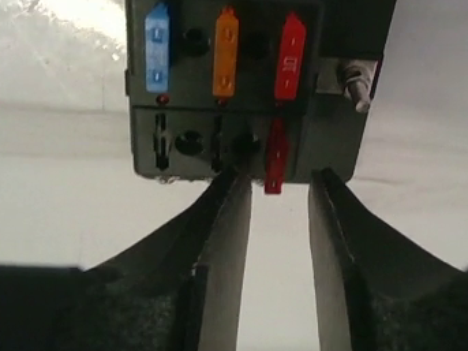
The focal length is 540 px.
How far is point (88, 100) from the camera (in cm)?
15.9
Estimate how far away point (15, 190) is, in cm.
17.7
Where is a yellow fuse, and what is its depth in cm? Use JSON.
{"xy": [228, 23], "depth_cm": 12.6}
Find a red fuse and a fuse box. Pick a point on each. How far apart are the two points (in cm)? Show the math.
Red fuse: pixel (292, 41), depth ≈ 13.2 cm
Fuse box: pixel (259, 12), depth ≈ 12.9 cm
Gap in the image plane ≈ 1.0 cm
Depth gap = 13.2 - 12.9 = 0.3 cm
Straight-line distance = √(gap in the image plane² + depth gap²) = √(1.0² + 0.3²) = 1.0 cm
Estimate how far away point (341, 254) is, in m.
0.086
